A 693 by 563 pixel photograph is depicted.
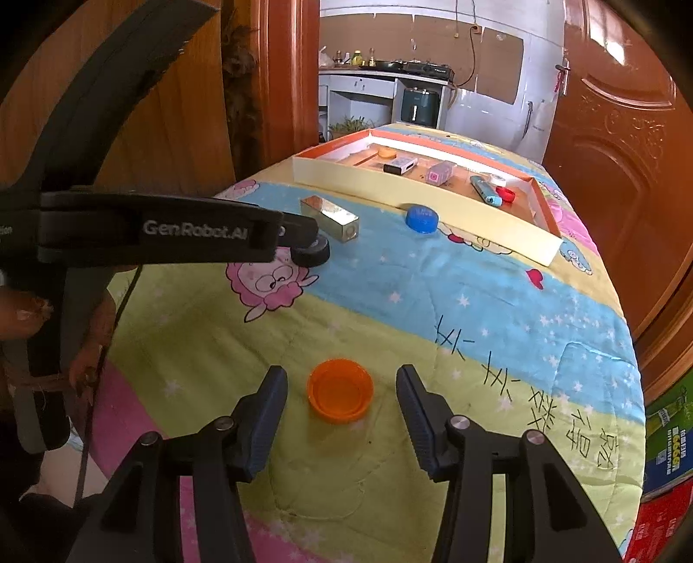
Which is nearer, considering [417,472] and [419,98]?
[417,472]

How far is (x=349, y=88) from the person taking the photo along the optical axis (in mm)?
1438

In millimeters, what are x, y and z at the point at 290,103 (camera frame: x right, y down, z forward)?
(-86, -321, 335)

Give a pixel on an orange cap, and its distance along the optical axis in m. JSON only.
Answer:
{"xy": [340, 390], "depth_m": 0.121}

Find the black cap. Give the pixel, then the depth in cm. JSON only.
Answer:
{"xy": [313, 256], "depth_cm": 18.6}

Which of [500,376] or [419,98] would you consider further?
[419,98]

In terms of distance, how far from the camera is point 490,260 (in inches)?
8.03

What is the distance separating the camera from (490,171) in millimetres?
350

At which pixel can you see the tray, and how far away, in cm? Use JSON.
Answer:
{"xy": [433, 204], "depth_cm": 23.2}

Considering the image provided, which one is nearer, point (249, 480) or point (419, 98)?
point (249, 480)

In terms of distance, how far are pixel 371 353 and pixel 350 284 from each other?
54mm

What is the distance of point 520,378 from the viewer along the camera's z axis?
0.426 feet

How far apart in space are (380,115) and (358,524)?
2.245m

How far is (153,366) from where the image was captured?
12.9 centimetres

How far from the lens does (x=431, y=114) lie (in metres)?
1.456

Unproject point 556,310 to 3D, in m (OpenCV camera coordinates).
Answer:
(0.175, 0.006, 0.168)

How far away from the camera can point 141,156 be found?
0.185 meters

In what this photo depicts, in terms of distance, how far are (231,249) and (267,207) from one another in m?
0.197

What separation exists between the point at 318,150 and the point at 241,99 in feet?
0.445

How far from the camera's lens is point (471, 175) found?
0.350m
